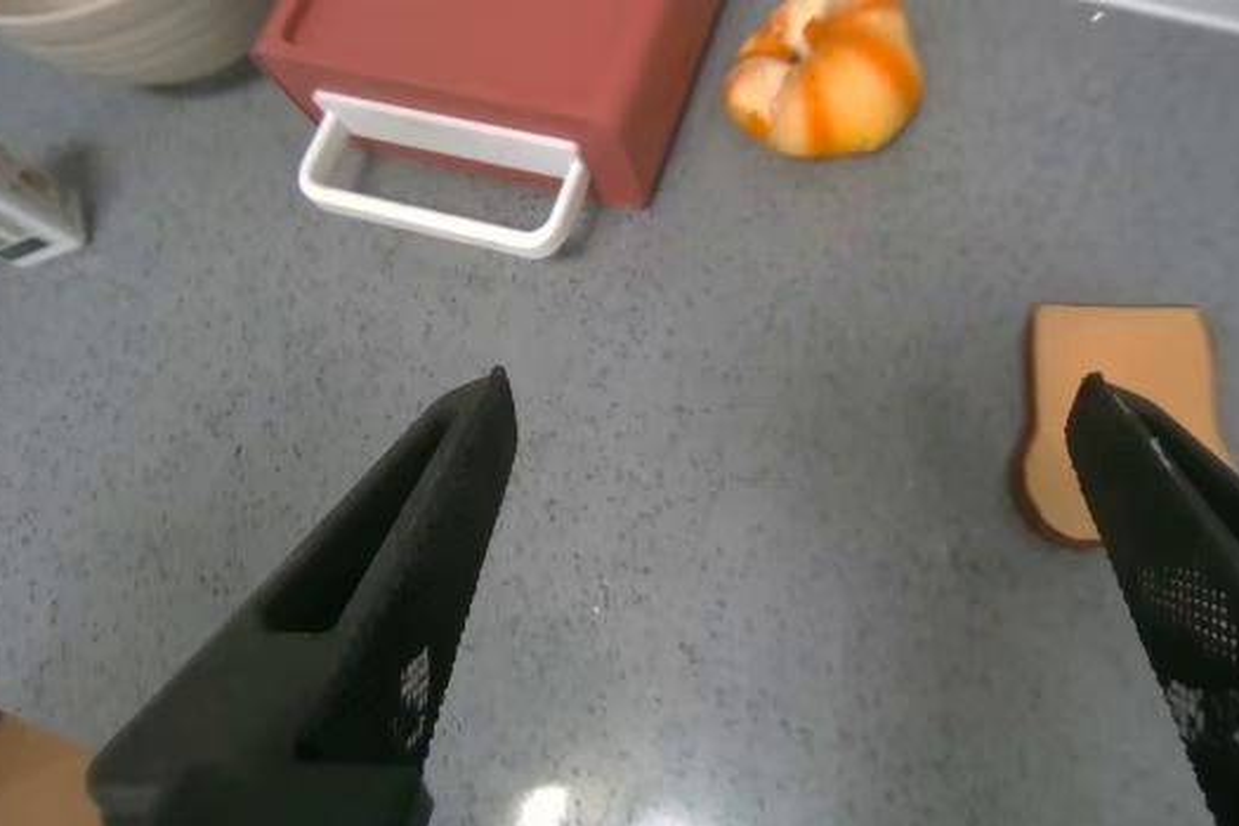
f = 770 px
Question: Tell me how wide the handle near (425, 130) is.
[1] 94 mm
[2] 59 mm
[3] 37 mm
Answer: 2

